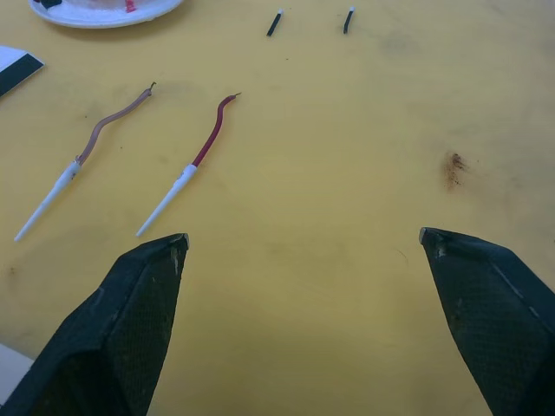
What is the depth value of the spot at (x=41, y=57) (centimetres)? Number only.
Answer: 21.7
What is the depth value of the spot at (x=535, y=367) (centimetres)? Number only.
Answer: 6.0
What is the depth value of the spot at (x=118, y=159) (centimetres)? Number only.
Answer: 16.5
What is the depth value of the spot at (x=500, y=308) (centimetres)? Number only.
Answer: 6.8
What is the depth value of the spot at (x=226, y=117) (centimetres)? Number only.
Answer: 18.7
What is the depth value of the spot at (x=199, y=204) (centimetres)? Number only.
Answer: 15.1
